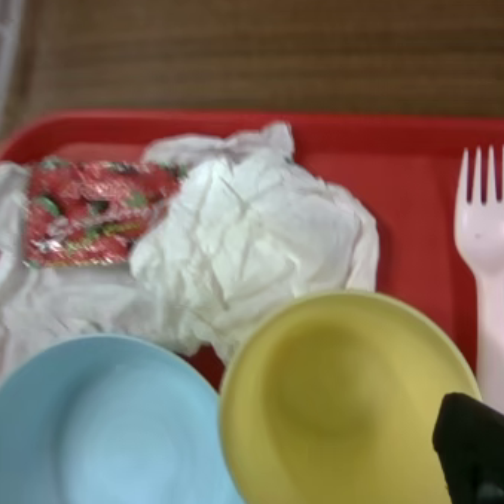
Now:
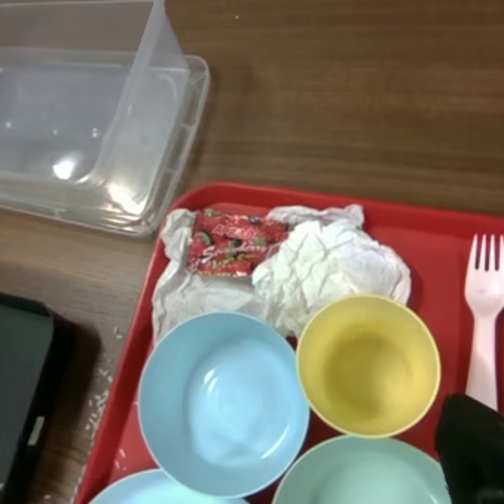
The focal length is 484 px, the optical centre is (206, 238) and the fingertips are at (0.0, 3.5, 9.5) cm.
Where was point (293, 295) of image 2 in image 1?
[200, 283]
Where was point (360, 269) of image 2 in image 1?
[300, 228]
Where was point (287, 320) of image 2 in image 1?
[196, 325]
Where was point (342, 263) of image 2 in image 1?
[270, 221]
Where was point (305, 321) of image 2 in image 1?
[226, 326]
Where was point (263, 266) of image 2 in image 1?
[147, 243]
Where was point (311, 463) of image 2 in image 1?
out of view
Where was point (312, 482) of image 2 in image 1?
out of view
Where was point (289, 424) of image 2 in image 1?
[221, 482]
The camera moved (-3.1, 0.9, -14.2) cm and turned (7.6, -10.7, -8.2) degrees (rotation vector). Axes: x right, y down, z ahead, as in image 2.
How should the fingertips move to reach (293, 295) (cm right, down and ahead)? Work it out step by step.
In image 1: (200, 283)
Lens distortion: small
Corrected for the turn = (200, 283) rotated by (-7.6, 10.7, 8.2) degrees = (281, 355)
Parallax in y = 355 - 295 = 60 px
Pixels from centre = 355 - 238 = 117 px
Depth = (focal length * move down - pixels from centre * move ahead) / parallax = (484 * 0.9 - 117 * (-14.2)) / 60 = (435.6 - (-1661.4)) / 60 = 2097 / 60 = 35.0 cm
Right of the camera = (x - centre x) * depth / focal length = (293 - 206) * 35.0 / 484 = 6.3 cm
Down from the camera = (y - centre y) * depth / focal length = (295 - 238) * 35.0 / 484 = 4.1 cm
Offset = (right, down, depth) - fingertips = (6.3, 4.1, 35.0) - (0.0, 3.5, 9.5) = (6.3, 0.6, 25.5) cm
Is that point where the fingertips would close? no
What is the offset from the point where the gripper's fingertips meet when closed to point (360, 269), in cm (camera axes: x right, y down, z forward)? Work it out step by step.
In image 1: (300, 228)
Lens distortion: small
Corrected for the turn = (300, 228) rotated by (-7.6, 10.7, 8.2) degrees = (395, 315)
Parallax in y = 315 - 269 = 46 px
Pixels from centre = 315 - 238 = 77 px
Depth = (focal length * move down - pixels from centre * move ahead) / parallax = (484 * 0.9 - 77 * (-14.2)) / 46 = (435.6 - (-1093.4)) / 46 = 1529 / 46 = 33.2 cm
Right of the camera = (x - centre x) * depth / focal length = (360 - 206) * 33.2 / 484 = 10.6 cm
Down from the camera = (y - centre y) * depth / focal length = (269 - 238) * 33.2 / 484 = 2.1 cm
Offset = (right, down, depth) - fingertips = (10.6, 2.1, 33.2) - (0.0, 3.5, 9.5) = (10.6, -1.4, 23.7) cm
Is that point where the fingertips would close? no
